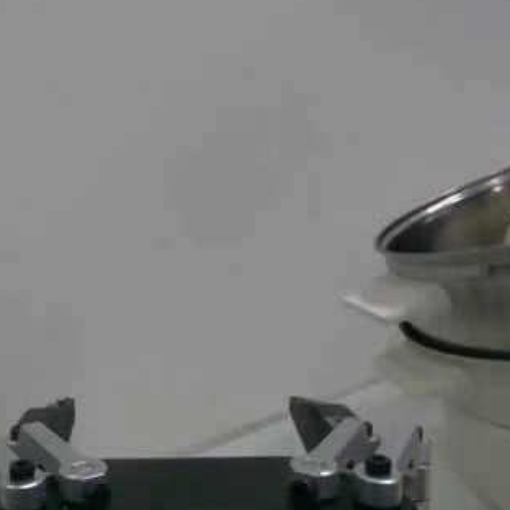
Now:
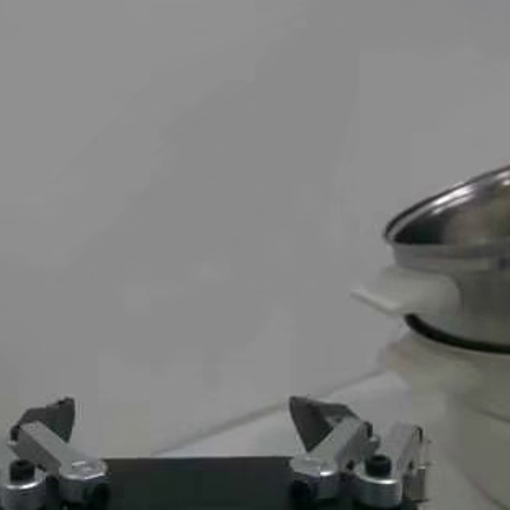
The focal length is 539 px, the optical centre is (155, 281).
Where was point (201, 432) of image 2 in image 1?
[203, 444]
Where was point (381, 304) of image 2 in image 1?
[375, 313]
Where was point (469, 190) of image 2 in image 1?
[461, 197]
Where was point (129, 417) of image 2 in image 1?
[130, 430]
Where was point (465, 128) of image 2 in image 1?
[456, 135]
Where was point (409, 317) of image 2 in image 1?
[403, 325]
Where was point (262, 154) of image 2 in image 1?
[256, 166]
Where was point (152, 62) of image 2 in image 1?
[145, 78]
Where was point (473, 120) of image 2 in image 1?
[464, 127]
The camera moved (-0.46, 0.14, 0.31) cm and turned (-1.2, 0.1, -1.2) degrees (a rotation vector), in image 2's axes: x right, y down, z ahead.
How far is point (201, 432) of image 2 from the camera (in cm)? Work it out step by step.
Same point in image 1: (203, 444)
Lens distortion: small
With the camera's turn undone = (203, 444) rotated by (1.2, -0.1, 1.2) degrees = (198, 433)
Disparity in x = 198 - 201 = -3 px, too small to triangulate
Estimated depth ≈ 71.2 cm
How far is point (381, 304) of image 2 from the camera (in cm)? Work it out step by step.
Same point in image 1: (375, 313)
Lens distortion: small
With the camera's turn undone = (375, 313) rotated by (1.2, -0.1, 1.2) degrees = (373, 306)
Disparity in x = 373 - 381 = -8 px, too small to triangulate
Estimated depth ≈ 37.4 cm
